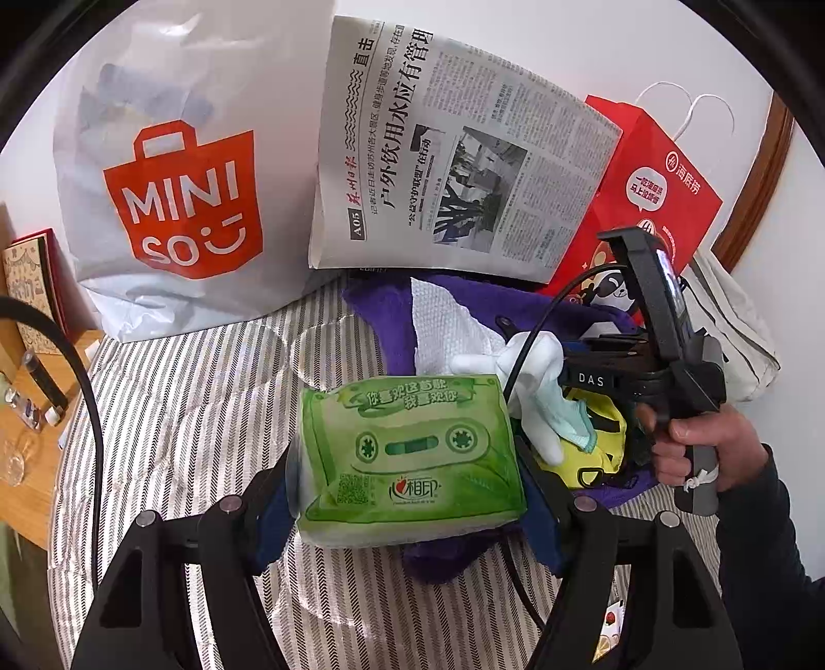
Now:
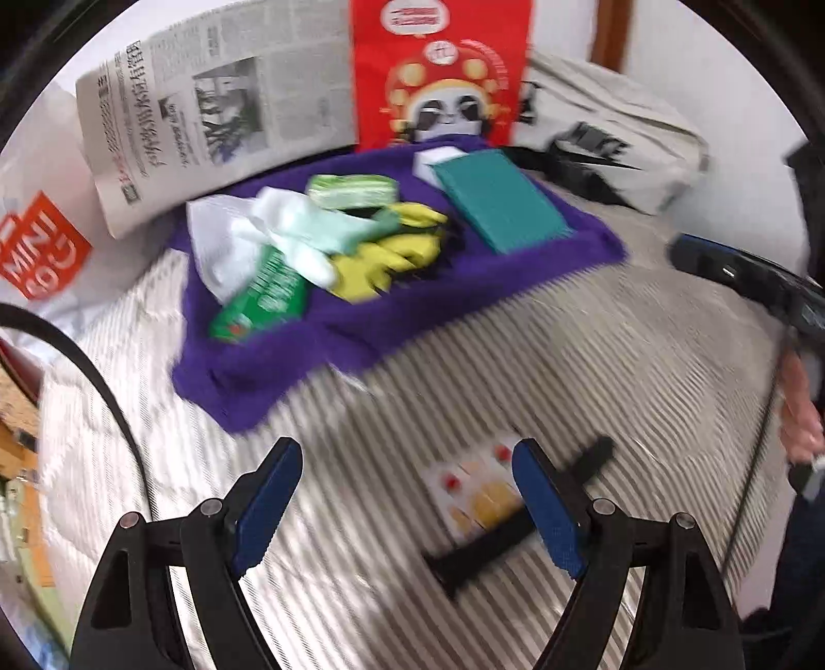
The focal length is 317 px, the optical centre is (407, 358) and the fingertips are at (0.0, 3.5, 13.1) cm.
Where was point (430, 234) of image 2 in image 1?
[619, 434]
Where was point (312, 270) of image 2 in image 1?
[553, 451]
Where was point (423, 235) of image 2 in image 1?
[615, 435]
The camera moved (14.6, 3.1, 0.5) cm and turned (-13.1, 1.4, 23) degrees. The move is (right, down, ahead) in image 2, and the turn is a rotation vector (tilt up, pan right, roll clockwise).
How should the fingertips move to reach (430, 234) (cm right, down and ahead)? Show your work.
Match in image 1: (619, 434)
Lens distortion: too large to triangulate
Estimated depth ~ 21.0 cm
Right of the camera ~ 1.6 cm
Down from the camera ~ -8.7 cm
Offset = (right, down, depth) - fingertips = (1.6, -8.7, 21.0) - (0.0, 3.5, 13.1) = (1.6, -12.2, 7.9) cm
Would the fingertips close on that exact spot? no
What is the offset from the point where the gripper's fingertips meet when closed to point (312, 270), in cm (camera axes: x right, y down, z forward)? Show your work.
Match in image 1: (553, 451)
Lens distortion: too large to triangulate
Estimated depth ~ 18.8 cm
Right of the camera ~ -6.0 cm
Down from the camera ~ -5.5 cm
Offset = (right, down, depth) - fingertips = (-6.0, -5.5, 18.8) - (0.0, 3.5, 13.1) = (-6.0, -9.0, 5.7) cm
Would the fingertips close on that exact spot? no
